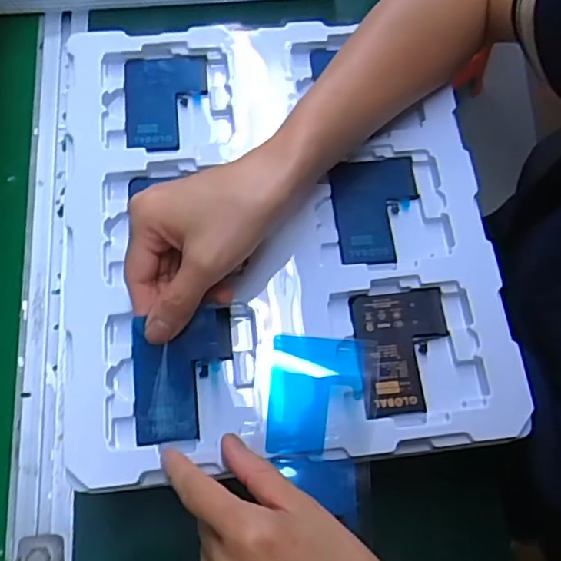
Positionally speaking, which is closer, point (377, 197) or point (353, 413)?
point (353, 413)

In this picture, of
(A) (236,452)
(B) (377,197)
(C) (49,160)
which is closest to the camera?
(A) (236,452)

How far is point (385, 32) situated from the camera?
0.353 m

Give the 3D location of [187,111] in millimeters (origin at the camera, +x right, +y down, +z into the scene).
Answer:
(-69, -125, 413)

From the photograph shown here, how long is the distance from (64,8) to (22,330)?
29.9 centimetres

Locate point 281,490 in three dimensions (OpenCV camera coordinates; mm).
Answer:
(1, 111, 295)

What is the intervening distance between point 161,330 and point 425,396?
16.8cm

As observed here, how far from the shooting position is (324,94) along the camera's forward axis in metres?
0.337

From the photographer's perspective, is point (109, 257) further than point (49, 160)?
No

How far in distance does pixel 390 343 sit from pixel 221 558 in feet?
0.544

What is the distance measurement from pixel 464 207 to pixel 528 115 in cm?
71.9

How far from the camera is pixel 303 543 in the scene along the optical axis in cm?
26.2

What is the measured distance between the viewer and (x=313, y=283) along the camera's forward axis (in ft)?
1.194

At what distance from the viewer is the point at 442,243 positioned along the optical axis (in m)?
0.380

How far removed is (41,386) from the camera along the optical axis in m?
0.414

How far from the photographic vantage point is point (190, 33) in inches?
16.33

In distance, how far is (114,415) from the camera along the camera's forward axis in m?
0.335

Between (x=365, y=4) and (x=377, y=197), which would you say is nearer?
(x=377, y=197)

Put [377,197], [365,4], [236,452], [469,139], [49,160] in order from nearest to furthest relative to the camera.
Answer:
[236,452] < [377,197] < [49,160] < [365,4] < [469,139]

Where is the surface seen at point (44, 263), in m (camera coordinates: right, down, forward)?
(-0.188, -0.013, 0.444)

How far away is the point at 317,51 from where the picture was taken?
429 millimetres

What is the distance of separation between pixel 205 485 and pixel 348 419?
0.099 metres
